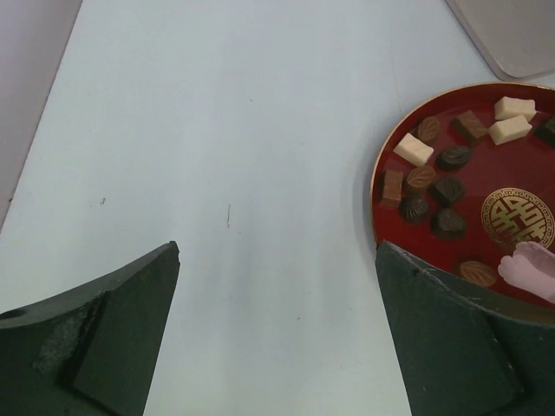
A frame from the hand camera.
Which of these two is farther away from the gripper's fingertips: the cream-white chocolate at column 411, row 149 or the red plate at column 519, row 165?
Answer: red plate
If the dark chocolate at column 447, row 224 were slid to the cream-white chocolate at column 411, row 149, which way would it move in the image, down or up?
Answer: up
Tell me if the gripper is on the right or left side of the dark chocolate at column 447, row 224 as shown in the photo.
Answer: left
